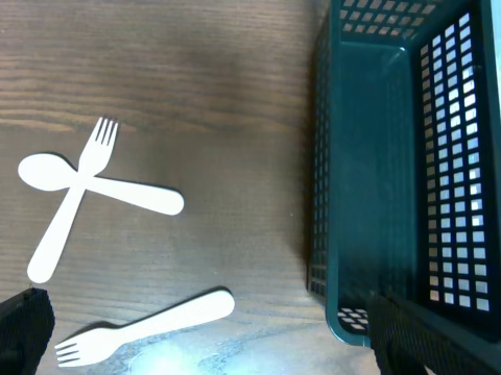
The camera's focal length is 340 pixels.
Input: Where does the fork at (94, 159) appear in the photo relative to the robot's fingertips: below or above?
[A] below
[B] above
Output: B
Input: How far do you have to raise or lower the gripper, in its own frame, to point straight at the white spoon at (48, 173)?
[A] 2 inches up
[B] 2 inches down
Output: B
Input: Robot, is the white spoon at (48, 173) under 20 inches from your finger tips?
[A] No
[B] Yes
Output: B
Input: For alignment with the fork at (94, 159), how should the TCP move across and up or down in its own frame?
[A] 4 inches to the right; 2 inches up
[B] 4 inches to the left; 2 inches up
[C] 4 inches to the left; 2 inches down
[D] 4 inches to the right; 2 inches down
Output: C
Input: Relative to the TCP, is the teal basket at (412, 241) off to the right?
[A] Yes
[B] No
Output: A
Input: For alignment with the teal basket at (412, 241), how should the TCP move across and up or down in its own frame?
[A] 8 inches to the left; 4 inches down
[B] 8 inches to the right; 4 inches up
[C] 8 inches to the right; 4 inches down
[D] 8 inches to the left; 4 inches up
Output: C
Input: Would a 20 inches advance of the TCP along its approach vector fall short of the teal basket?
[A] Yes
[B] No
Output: B
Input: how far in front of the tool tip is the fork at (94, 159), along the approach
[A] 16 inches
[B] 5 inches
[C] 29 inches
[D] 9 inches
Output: D
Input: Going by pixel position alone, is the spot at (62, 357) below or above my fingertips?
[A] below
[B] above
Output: A
